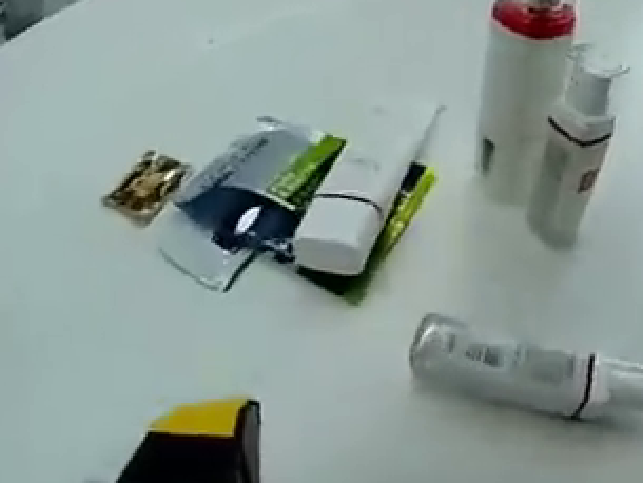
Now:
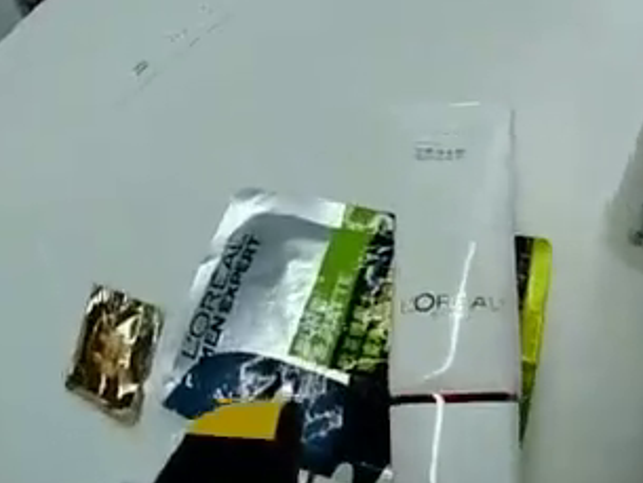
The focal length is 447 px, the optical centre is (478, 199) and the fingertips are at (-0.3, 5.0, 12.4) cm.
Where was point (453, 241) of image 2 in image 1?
[377, 153]
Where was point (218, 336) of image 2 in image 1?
[225, 179]
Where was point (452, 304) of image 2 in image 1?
[361, 165]
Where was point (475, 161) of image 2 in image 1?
[408, 122]
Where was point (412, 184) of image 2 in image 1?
[366, 125]
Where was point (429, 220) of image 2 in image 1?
[367, 143]
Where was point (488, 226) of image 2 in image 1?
[398, 146]
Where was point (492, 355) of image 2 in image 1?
[373, 186]
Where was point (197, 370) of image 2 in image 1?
[205, 194]
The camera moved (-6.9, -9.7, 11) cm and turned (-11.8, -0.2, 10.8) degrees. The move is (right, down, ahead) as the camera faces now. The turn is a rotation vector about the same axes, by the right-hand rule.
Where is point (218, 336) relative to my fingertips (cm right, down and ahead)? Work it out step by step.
Match in image 1: (225, 179)
Lens distortion: too large to triangulate
Estimated depth ≈ 16.4 cm
Right of the camera ≈ -11.4 cm
Down from the camera ≈ 6.0 cm
Offset = (right, down, depth) − fingertips = (-11.4, 6.0, 16.4) − (-0.3, 5.0, 12.4) = (-11.1, 1.0, 4.0) cm
Would closing now pinch that exact spot? no
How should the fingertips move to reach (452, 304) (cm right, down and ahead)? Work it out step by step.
Match in image 1: (361, 165)
Lens distortion: small
Corrected for the turn = (361, 165) rotated by (11.8, 0.2, -10.8) degrees = (346, 94)
Parallax in y = 94 − 304 = -210 px
Pixels from centre = 94 − 199 = -105 px
Depth = (focal length × move down − pixels from centre × move ahead) / parallax = (447 × (-9.7) − (-105) × 11) / (-210) = (-4335.9 − (-1155)) / (-210) = -3180.9 / (-210) = 15.1 cm
Right of the camera = (x − centre x) × depth / focal length = (452 − 478) × 15.1 / 447 = -0.9 cm
Down from the camera = (y − centre y) × depth / focal length = (304 − 199) × 15.1 / 447 = 3.5 cm
Offset = (right, down, depth) − fingertips = (-0.9, 3.5, 15.1) − (-0.3, 5.0, 12.4) = (-0.6, -1.5, 2.7) cm
Would closing now pinch that exact spot? no
